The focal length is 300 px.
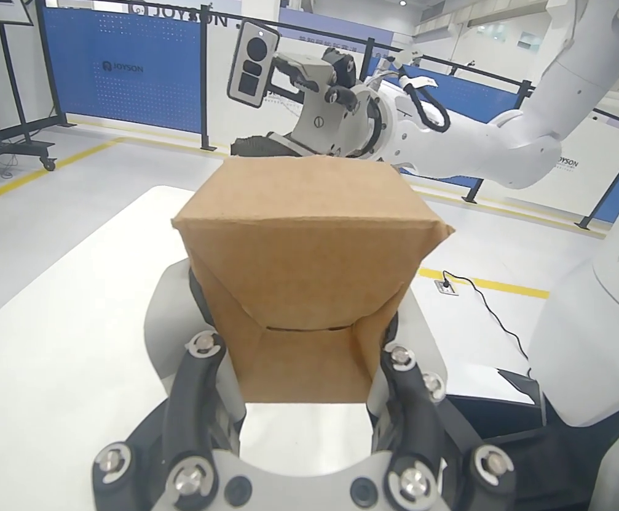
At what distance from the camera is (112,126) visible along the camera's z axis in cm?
311.5

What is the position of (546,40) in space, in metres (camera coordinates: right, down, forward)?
(2.921, -2.657, 3.613)

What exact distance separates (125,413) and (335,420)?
0.753 feet

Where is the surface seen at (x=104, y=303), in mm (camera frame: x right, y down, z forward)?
(-289, 66, 397)

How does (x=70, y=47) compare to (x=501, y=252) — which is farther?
(x=70, y=47)

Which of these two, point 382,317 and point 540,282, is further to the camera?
point 540,282

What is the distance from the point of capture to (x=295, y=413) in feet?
1.066

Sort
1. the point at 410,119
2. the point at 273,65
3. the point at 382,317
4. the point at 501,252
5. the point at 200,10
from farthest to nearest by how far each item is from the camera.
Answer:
the point at 200,10 > the point at 501,252 > the point at 410,119 > the point at 273,65 > the point at 382,317

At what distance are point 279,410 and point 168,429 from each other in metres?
0.294

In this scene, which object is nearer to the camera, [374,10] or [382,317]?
[382,317]

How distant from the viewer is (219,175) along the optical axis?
106 mm

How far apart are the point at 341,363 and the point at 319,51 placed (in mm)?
3090

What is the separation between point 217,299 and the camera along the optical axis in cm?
9.6

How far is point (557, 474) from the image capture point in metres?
0.528

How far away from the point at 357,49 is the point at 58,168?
2.633m

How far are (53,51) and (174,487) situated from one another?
4107 millimetres

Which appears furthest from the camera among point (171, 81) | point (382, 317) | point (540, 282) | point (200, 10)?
point (171, 81)

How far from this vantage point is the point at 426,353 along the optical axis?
0.306ft

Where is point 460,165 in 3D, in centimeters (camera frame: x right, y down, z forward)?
(19.9, -11.8, 39.7)

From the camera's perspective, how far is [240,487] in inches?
2.20

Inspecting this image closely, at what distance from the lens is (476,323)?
1534mm

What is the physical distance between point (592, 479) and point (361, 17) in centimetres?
577.1

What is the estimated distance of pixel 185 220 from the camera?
0.262 feet
